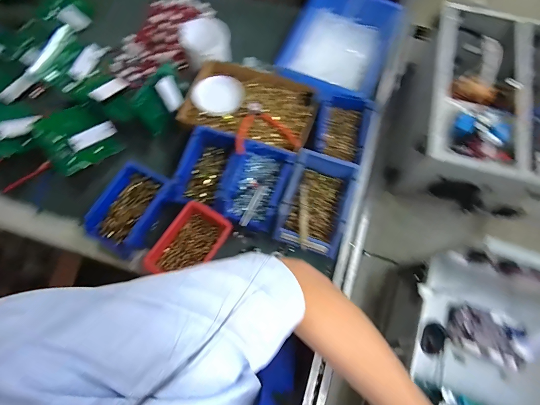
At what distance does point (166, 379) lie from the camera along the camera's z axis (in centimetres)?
17.4

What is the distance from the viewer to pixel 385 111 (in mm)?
756

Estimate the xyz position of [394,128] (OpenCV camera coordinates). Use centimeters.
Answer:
(28.2, -16.9, 71.2)

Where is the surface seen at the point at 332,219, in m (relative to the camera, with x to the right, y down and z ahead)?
(0.126, 0.034, 0.639)

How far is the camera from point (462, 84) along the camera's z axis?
2.138ft

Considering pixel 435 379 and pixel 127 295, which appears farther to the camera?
pixel 435 379

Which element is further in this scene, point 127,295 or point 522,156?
point 522,156

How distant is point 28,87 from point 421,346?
995mm

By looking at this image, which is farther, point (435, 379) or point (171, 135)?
point (171, 135)

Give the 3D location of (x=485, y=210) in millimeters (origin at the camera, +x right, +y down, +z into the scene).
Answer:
(430, 15, 630)

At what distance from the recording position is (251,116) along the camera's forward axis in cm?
65.9

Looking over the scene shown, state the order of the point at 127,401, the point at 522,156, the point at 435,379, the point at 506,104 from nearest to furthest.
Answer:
the point at 127,401 < the point at 435,379 < the point at 522,156 < the point at 506,104

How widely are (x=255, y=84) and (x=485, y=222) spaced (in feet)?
1.91

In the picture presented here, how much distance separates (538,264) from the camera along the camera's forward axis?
15.04 inches

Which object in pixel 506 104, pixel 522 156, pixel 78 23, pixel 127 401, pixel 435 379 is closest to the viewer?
pixel 127 401

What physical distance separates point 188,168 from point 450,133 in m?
0.51

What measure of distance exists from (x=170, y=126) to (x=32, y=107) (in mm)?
342

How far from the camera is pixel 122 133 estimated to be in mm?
683

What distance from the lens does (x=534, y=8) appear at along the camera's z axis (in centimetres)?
89.5

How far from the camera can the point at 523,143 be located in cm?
54.5

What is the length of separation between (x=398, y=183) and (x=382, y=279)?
201 millimetres

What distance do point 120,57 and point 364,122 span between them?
1.966ft

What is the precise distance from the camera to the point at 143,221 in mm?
586
